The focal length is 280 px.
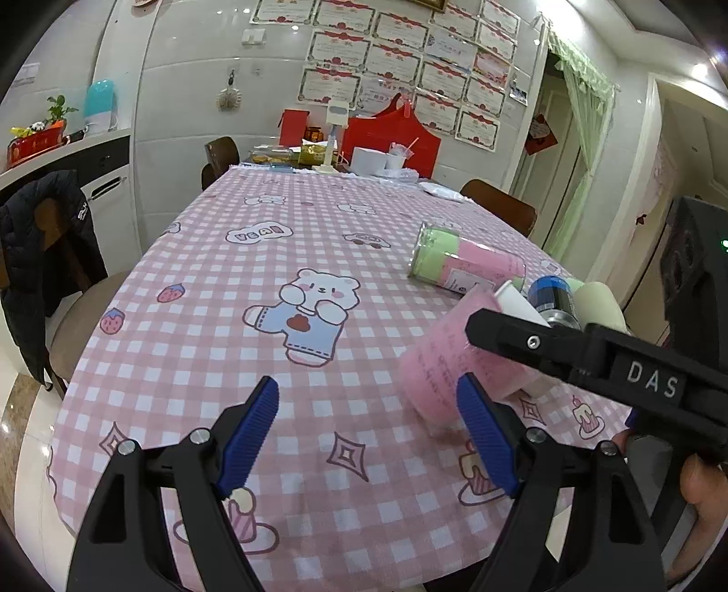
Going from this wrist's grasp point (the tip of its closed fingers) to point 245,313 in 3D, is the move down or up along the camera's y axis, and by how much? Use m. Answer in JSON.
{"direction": "up", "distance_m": 0.027}

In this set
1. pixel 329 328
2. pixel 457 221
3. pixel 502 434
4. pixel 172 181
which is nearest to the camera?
pixel 502 434

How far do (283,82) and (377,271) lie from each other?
3.877 feet

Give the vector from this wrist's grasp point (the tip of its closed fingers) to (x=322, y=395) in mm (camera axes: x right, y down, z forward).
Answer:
(-28, 26, 47)

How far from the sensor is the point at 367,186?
72.2cm

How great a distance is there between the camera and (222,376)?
0.17 meters

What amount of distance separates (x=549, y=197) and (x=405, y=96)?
167.3 cm

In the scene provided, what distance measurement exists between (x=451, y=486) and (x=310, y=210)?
0.45 metres

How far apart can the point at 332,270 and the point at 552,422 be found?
10.80 inches

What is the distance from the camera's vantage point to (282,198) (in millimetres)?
491

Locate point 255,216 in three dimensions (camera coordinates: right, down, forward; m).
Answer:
(-0.172, -0.135, 0.396)

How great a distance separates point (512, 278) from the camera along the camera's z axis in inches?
11.36

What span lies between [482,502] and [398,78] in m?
1.49

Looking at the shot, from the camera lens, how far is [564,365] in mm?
84

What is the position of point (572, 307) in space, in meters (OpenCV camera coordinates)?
(0.211, 0.003, 0.230)

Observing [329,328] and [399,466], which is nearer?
[399,466]

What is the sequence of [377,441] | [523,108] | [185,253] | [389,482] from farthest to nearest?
[523,108] > [185,253] > [377,441] > [389,482]

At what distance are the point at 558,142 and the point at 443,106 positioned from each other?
1.36 metres

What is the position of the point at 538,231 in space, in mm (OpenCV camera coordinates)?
(1512, -639, 2065)

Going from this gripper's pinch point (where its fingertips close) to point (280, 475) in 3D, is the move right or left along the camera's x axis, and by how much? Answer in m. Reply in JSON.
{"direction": "left", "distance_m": 0.046}

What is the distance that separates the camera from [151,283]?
22.0cm

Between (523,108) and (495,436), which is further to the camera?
(523,108)

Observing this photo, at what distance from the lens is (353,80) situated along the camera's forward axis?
3.248ft

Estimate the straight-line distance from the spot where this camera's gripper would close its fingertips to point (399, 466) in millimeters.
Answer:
66

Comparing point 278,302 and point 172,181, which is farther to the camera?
point 172,181

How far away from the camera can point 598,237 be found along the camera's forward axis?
162.0 cm

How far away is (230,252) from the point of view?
0.30 meters
